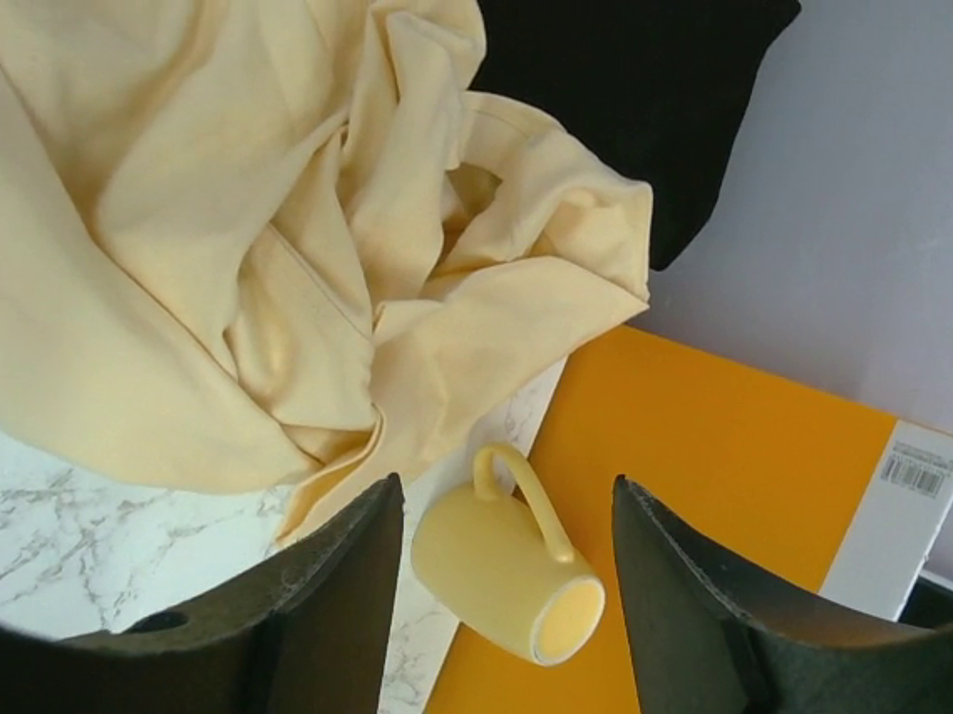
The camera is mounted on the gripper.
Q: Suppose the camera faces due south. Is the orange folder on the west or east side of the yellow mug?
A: west
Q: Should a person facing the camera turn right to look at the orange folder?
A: no
